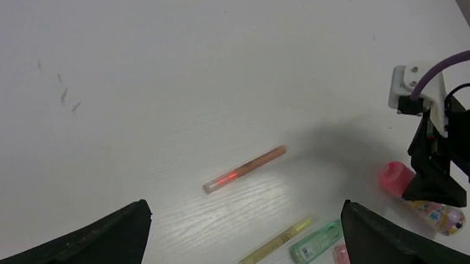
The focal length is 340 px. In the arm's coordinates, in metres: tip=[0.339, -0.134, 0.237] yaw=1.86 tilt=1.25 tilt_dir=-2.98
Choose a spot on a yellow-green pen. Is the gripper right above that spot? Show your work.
Yellow-green pen: at (304, 223)
Spot straight below the gripper: (177, 256)
Error right in the picture ~ 0.151 m
Error up in the picture ~ 0.044 m
Picture right, in the arm's axes = (cos(yaw), sin(yaw)) = (cos(1.86), sin(1.86)) = (-0.285, 0.958)
Picture up, in the arm's axes = (-sin(yaw), cos(yaw)) = (-0.958, -0.285)
Move = error right * picture right + error up * picture up = 0.151 * (-0.285, 0.958) + 0.044 * (-0.958, -0.285) = (-0.085, 0.132) m
Goal = tip + move = (0.339, -0.134) + (-0.085, 0.132) = (0.254, -0.002) m
Length of the move = sqrt((-0.085)**2 + 0.132**2) = 0.157 m
Lined up (within 0.02 m)? 0.157 >= 0.02, so no
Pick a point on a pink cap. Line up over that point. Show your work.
Pink cap: at (396, 175)
Spot straight below the gripper: (177, 256)
Error right in the picture ~ 0.283 m
Error up in the picture ~ 0.112 m
Picture right, in the arm's axes = (cos(yaw), sin(yaw)) = (cos(1.86), sin(1.86)) = (-0.285, 0.958)
Picture up, in the arm's axes = (-sin(yaw), cos(yaw)) = (-0.958, -0.285)
Move = error right * picture right + error up * picture up = 0.283 * (-0.285, 0.958) + 0.112 * (-0.958, -0.285) = (-0.188, 0.239) m
Goal = tip + move = (0.339, -0.134) + (-0.188, 0.239) = (0.151, 0.105) m
Length of the move = sqrt((-0.188)**2 + 0.239**2) = 0.304 m
Already lined up (within 0.02 m)? 0.304 >= 0.02, so no
